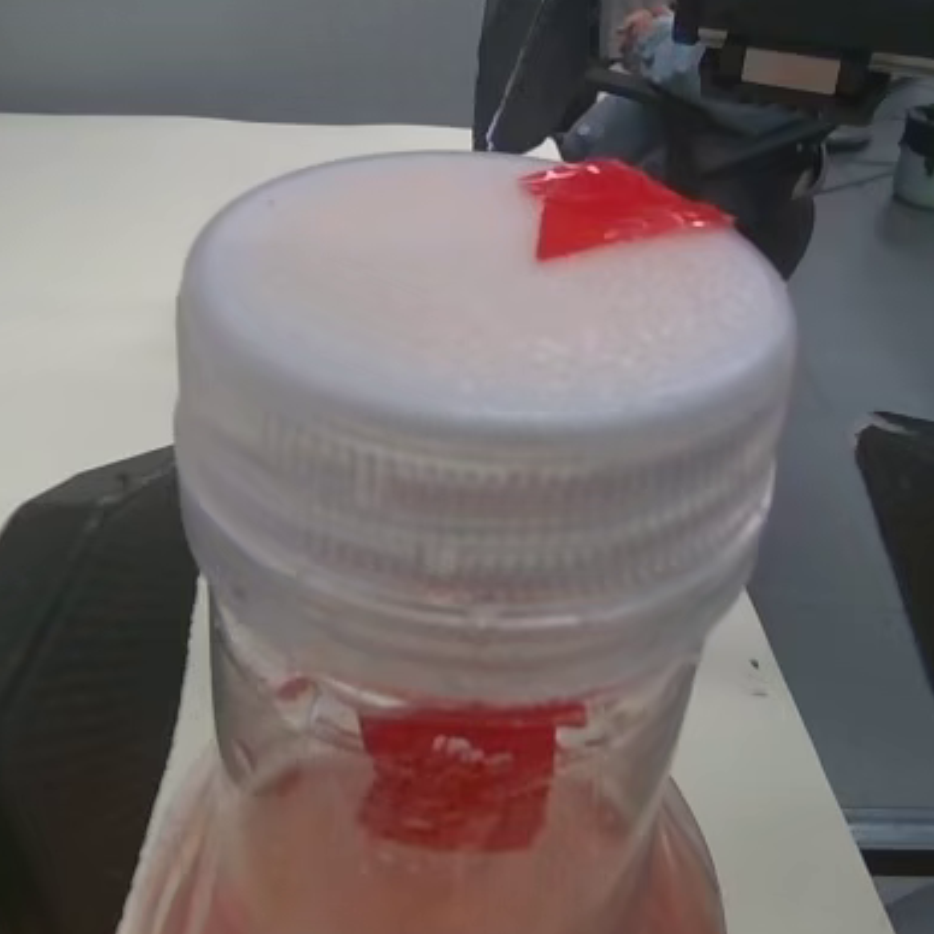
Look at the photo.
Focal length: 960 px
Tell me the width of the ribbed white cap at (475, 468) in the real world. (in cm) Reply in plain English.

It measures about 4.0 cm.

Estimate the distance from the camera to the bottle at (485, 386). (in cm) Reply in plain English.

I'd estimate 5.7 cm.

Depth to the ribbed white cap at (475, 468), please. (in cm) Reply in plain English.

The ribbed white cap at (475, 468) sits about 5.6 cm away.

